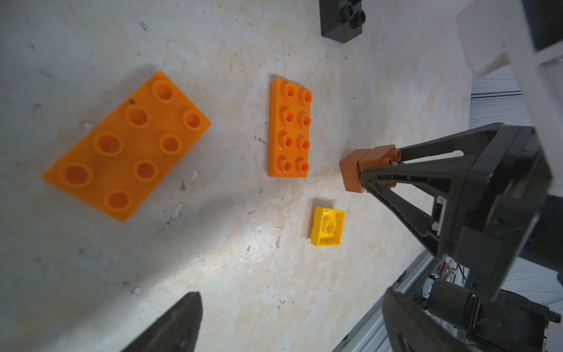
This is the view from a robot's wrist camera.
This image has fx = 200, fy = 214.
[request] Tell me if the tool tip is pointed at the yellow brick with no more than 0.78 in of miss.
[reply] no
[request] How much farther forward along the tool axis is the yellow brick than the fingertips? Round it.
[reply] 3 in
